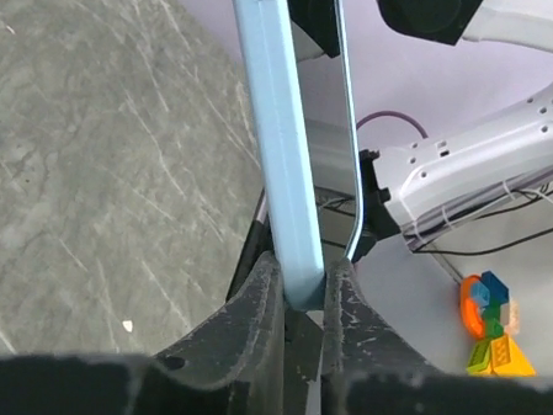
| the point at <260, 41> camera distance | 11.9 centimetres |
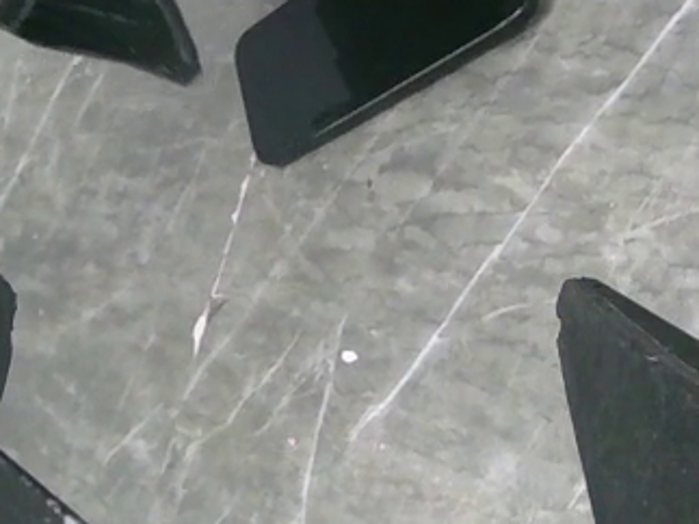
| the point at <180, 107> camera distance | 46.7 centimetres |
